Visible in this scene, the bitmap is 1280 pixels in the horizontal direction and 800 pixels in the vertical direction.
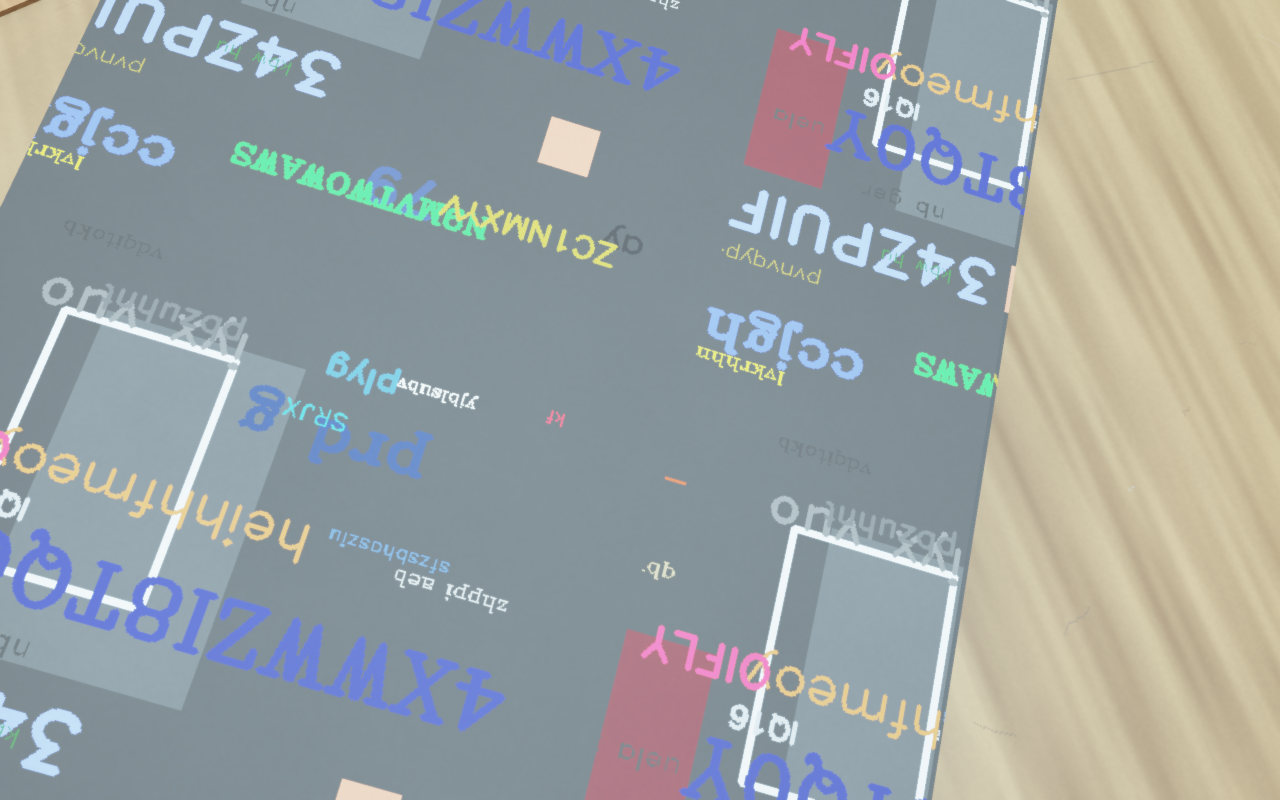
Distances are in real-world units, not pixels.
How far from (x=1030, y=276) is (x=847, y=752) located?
0.346ft

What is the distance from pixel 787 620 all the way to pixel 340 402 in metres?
0.069

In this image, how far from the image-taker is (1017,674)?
0.270 m

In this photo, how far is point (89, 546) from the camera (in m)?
0.225

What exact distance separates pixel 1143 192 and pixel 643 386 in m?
0.117

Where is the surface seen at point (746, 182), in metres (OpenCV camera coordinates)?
(0.017, -0.034, 0.268)

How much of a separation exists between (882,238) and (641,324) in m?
0.043

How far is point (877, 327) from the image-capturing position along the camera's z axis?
262 millimetres

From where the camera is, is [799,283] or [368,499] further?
[799,283]

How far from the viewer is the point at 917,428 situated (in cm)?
25.6

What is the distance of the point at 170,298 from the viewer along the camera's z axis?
0.792ft

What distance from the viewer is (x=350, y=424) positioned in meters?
0.239

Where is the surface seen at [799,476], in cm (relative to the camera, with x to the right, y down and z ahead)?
(2.3, 1.1, 24.9)

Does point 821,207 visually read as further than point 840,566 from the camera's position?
Yes

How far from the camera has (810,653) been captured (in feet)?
0.782

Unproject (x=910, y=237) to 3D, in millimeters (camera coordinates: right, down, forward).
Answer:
(42, -25, 270)

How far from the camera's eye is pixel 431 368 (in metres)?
0.245

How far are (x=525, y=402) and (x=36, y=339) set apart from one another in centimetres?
6.7

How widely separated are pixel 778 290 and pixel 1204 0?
0.132 meters

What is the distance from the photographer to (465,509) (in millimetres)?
237

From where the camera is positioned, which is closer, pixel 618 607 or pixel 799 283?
pixel 618 607
